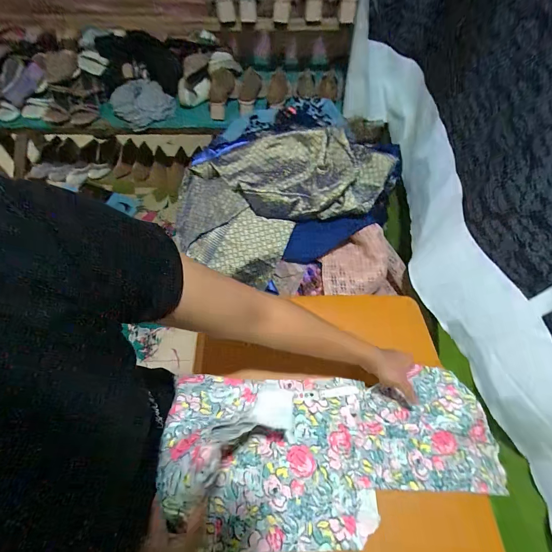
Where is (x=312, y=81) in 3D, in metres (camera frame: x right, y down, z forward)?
(0.138, -0.742, 1.186)

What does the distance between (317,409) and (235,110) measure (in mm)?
1010

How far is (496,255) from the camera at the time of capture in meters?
0.572

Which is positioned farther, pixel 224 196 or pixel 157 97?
pixel 157 97

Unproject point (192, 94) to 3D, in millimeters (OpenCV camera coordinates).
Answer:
(-297, -648, 1106)

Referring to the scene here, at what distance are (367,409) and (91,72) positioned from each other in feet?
4.923

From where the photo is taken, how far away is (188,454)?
0.332 metres

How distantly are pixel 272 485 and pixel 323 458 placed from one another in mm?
92

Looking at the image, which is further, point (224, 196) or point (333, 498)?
point (224, 196)

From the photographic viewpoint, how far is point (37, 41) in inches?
44.10

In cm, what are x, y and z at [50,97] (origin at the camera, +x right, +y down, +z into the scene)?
(-81.7, -64.5, 112.3)

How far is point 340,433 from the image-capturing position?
0.514 metres

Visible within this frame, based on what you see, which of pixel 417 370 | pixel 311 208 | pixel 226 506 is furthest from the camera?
pixel 311 208

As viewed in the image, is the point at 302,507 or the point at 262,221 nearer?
the point at 302,507

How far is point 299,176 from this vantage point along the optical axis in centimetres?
83.4

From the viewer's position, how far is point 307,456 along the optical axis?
19.91 inches

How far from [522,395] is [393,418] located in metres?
0.267

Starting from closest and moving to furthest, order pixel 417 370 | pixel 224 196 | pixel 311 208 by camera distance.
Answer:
pixel 417 370 < pixel 311 208 < pixel 224 196

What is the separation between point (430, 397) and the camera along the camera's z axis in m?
0.576

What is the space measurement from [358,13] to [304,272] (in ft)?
2.710

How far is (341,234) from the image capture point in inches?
34.30

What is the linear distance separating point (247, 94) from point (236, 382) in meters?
1.168

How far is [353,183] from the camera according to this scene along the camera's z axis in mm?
798
